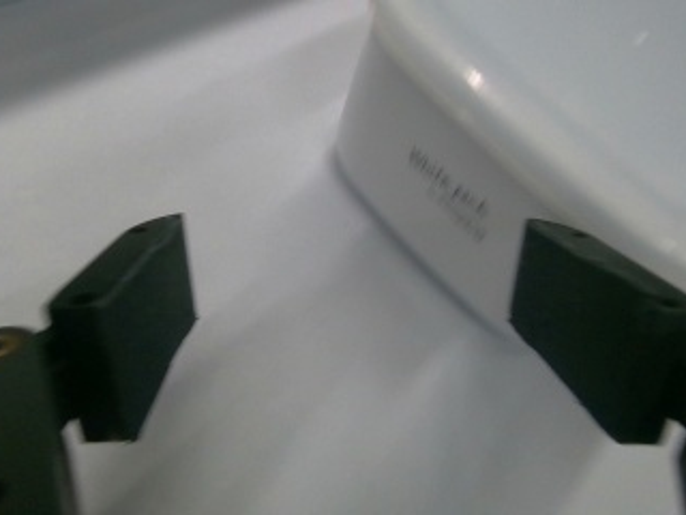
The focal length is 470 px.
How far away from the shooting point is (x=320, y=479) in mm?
113

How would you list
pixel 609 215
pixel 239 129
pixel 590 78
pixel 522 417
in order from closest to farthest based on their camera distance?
pixel 609 215 → pixel 590 78 → pixel 522 417 → pixel 239 129

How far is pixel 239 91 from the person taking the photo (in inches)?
6.55

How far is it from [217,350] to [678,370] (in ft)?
0.320

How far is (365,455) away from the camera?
119mm

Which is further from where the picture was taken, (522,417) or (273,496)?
(522,417)

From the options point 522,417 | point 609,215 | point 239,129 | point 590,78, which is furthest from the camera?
point 239,129

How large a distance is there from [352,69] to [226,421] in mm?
141

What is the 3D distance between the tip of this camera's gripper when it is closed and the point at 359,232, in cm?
4.0

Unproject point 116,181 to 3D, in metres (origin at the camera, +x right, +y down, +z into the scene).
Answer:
(-0.068, -0.023, 0.137)

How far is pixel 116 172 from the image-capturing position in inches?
5.44

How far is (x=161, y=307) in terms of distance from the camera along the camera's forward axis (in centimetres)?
8.6

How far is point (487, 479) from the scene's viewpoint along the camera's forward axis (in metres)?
0.124

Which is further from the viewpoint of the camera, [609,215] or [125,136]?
[125,136]

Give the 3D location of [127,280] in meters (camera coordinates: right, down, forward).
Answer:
(-0.035, 0.004, 0.074)

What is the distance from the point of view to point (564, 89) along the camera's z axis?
108 millimetres

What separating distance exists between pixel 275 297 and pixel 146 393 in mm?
55

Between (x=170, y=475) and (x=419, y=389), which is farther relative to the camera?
(x=419, y=389)

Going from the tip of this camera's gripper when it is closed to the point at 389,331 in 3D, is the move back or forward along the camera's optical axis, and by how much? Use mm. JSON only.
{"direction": "forward", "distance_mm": 25}

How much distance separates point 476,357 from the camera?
0.141 meters

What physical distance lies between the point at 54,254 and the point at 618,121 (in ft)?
0.473

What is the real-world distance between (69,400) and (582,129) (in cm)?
11.2

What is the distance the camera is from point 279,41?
0.603ft

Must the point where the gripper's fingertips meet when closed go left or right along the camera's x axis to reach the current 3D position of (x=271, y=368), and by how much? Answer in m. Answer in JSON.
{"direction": "left", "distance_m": 0.024}

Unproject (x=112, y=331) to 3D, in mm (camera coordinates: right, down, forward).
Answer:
(-36, 11, 70)

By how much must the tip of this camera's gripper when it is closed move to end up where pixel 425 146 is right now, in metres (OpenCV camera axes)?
(0.016, -0.030, 0.007)

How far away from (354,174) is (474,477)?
0.093 m
